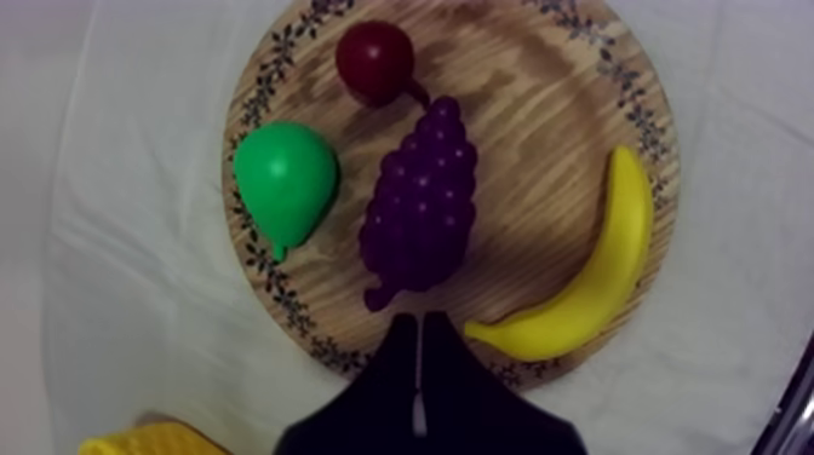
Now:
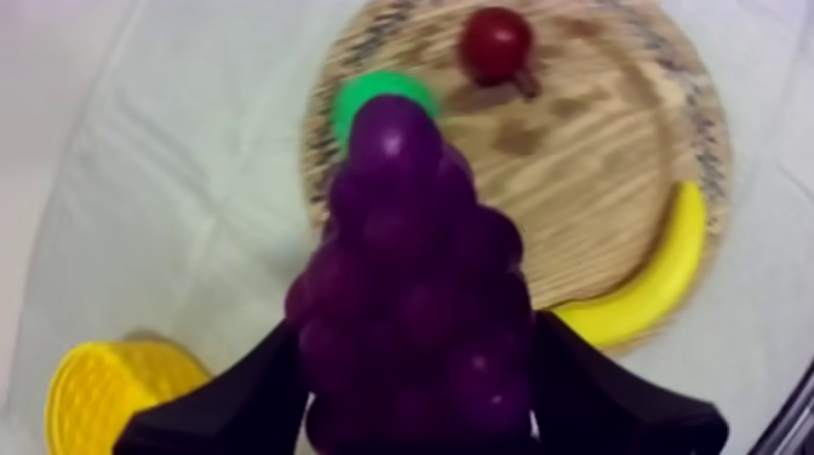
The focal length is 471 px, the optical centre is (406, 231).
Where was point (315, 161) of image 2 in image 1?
[241, 224]
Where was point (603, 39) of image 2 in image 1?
[493, 17]
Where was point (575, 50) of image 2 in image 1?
[466, 38]
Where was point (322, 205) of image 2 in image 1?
[257, 266]
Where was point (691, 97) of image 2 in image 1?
[605, 51]
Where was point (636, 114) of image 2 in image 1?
[548, 88]
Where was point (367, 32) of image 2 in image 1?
[257, 83]
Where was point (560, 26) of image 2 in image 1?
[443, 17]
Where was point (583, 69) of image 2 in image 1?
[477, 58]
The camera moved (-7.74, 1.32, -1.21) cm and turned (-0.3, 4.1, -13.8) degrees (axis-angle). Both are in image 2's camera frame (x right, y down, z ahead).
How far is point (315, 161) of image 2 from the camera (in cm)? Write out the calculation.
Same point in image 1: (241, 224)
Lens distortion: too large to triangulate
Estimated depth ≈ 34.7 cm
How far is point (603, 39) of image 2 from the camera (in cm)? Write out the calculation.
Same point in image 1: (493, 17)
Lens distortion: too large to triangulate
Estimated depth ≈ 30.6 cm
